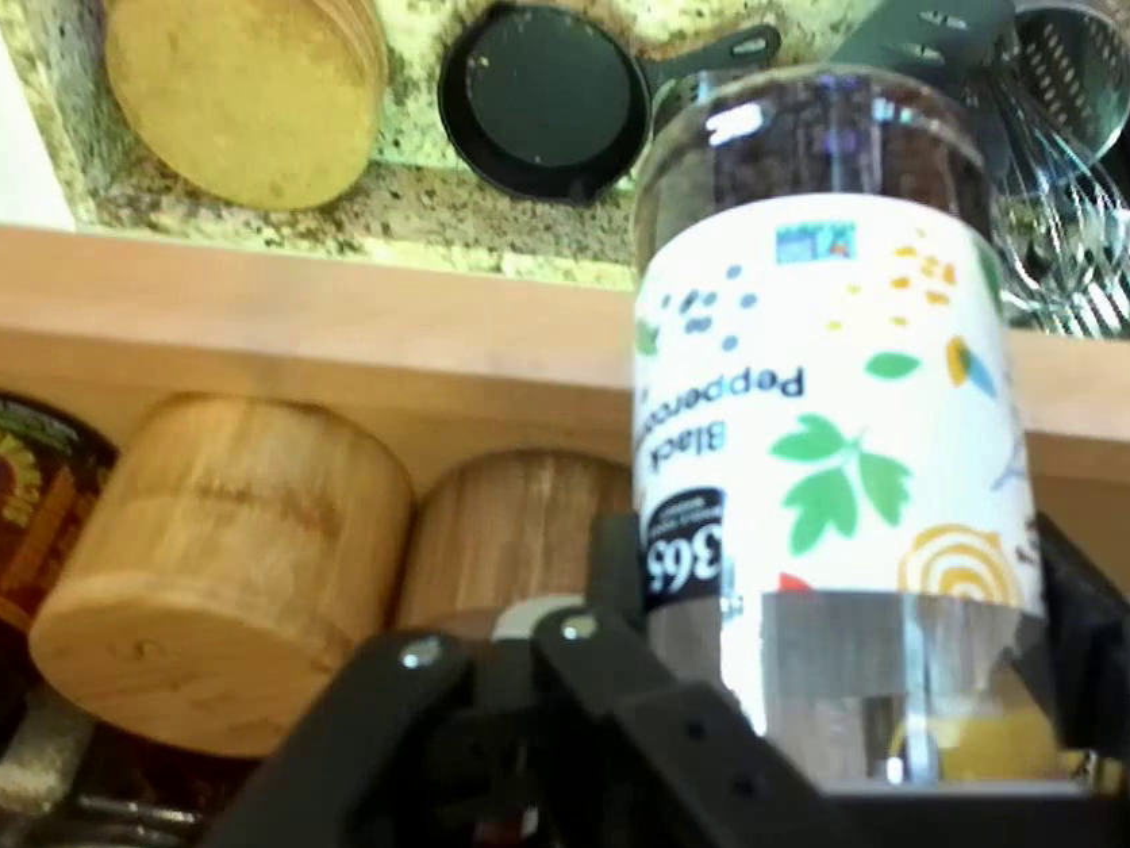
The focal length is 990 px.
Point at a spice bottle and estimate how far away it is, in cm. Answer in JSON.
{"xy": [830, 444], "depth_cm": 13.2}
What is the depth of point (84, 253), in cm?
27.8
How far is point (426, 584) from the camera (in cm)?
27.4
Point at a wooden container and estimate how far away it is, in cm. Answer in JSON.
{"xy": [218, 599], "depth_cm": 23.8}
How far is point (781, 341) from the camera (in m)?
0.14
